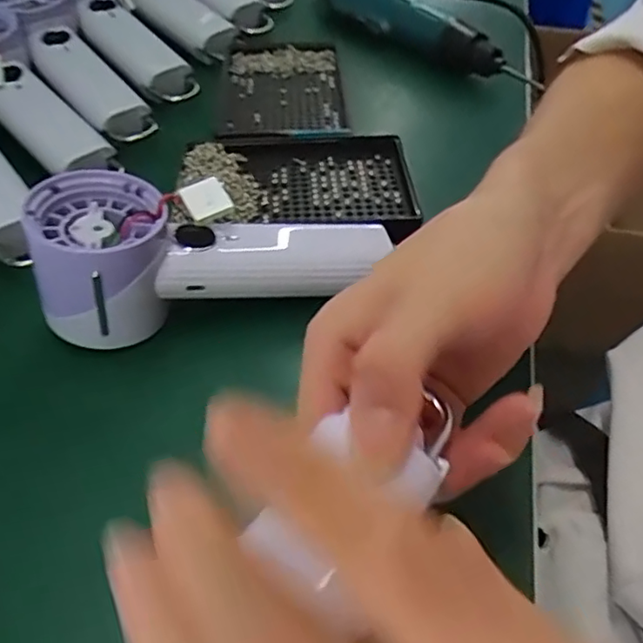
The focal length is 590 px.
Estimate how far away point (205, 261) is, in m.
0.263
